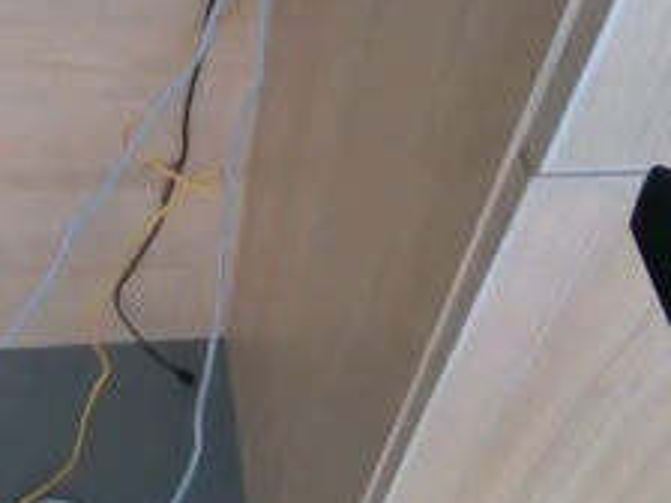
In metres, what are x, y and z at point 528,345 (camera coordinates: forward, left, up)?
(0.541, -0.098, -0.050)

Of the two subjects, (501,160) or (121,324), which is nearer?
(501,160)

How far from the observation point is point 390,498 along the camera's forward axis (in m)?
0.659

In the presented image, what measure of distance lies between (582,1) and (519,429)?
30.4cm

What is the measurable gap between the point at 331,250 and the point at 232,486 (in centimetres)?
56.3

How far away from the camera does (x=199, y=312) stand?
1.283m

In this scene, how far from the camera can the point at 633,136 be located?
430 mm

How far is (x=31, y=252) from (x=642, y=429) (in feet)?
2.482

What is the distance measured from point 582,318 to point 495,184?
116 millimetres

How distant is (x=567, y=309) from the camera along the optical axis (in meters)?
0.521

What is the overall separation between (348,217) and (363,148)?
58 millimetres

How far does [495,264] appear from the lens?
1.587ft

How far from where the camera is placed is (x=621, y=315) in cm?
53.4

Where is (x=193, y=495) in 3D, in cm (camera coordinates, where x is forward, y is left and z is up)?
(120.7, 17.1, -29.7)

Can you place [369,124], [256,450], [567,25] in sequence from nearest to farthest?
[567,25], [369,124], [256,450]

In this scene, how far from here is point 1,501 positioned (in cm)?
116.2

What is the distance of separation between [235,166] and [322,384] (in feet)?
1.247

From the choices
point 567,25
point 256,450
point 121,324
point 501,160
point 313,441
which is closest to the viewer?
point 567,25

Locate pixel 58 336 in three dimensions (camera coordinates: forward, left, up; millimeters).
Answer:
(1287, 361, -115)

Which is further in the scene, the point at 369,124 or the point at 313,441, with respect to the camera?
the point at 313,441

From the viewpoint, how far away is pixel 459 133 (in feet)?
1.614

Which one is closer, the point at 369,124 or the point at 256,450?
the point at 369,124

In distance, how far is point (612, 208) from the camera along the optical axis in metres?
0.466
